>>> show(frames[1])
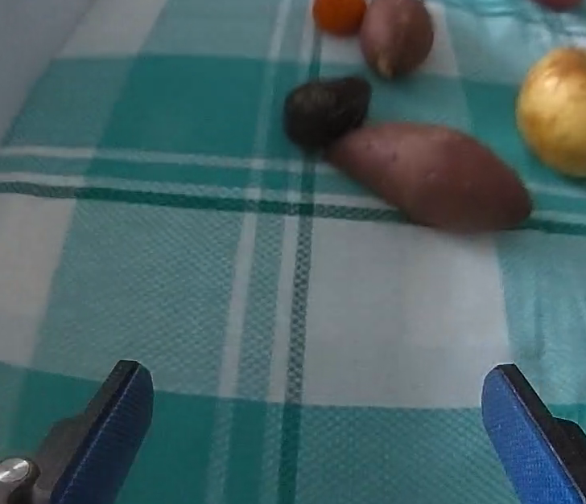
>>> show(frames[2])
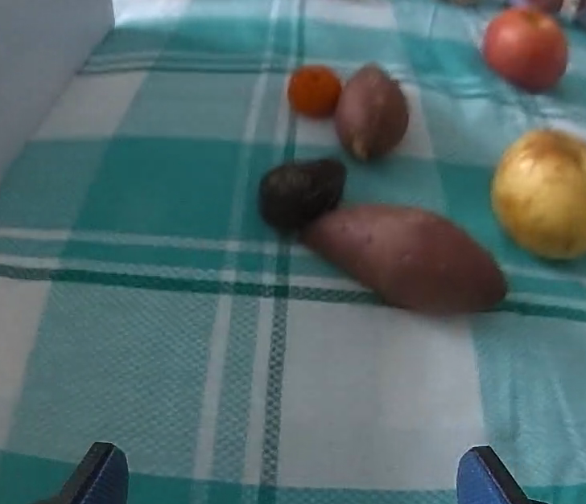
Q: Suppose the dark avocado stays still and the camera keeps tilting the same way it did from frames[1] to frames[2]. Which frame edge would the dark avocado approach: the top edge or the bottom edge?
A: the bottom edge
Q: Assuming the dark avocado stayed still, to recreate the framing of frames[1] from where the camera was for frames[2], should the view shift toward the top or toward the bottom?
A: toward the bottom
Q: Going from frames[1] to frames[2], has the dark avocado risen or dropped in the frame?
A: dropped
